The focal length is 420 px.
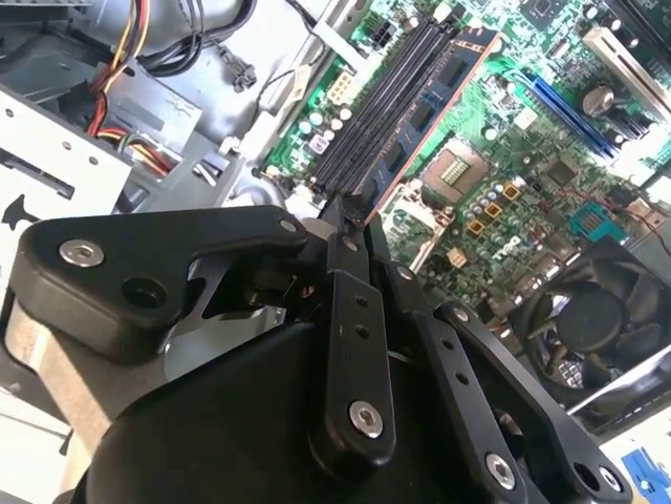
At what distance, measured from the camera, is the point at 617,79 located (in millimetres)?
276

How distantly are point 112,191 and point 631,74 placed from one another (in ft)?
1.022

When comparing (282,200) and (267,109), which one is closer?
(267,109)

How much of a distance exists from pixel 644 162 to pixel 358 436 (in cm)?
35.0

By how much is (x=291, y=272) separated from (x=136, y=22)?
205 mm

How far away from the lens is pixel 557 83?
280 millimetres

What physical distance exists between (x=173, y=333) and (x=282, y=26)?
0.830 feet

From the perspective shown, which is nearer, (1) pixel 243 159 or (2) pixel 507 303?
(1) pixel 243 159

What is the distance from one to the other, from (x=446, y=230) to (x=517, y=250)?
6.6cm

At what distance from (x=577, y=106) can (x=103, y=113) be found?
0.995 ft

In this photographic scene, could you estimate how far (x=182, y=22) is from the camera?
0.267 metres

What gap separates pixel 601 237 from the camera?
30.0 cm

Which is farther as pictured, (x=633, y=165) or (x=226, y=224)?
(x=633, y=165)

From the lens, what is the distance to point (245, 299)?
107 millimetres

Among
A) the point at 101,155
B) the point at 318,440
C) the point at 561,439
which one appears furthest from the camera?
the point at 101,155

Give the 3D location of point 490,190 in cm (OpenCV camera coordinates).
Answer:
(12.0, -4.7, 31.9)

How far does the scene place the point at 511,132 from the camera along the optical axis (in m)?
0.297

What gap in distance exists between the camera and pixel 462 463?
6.6 centimetres

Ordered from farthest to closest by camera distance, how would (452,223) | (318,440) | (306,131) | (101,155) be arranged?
(452,223) → (306,131) → (101,155) → (318,440)

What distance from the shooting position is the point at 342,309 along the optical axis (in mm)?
88

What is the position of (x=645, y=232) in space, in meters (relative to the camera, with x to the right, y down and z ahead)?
(0.221, -0.013, 0.291)

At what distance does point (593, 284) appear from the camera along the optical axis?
275 millimetres

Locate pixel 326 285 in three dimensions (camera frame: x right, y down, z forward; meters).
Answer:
(-0.002, 0.008, 0.100)
